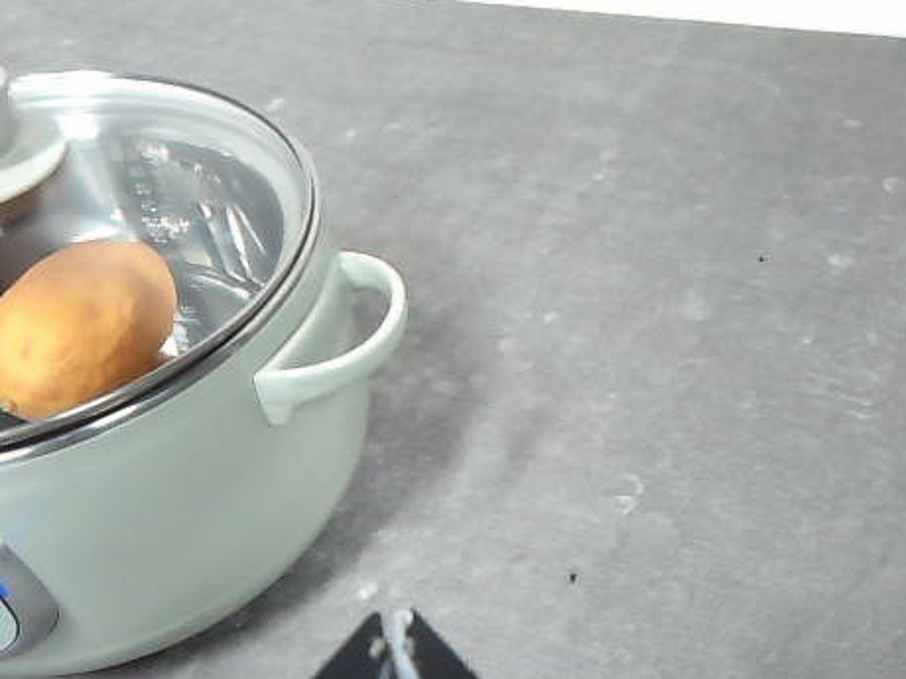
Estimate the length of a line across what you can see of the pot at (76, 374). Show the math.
Physical size ≈ 25.9 cm
Opposite edges: (72, 673), (81, 72)
Size in pixels = √((81 − 72)² + (673 − 72)²) = 601 px
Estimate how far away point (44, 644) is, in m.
0.314
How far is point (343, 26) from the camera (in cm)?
74.9
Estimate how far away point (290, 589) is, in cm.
38.1
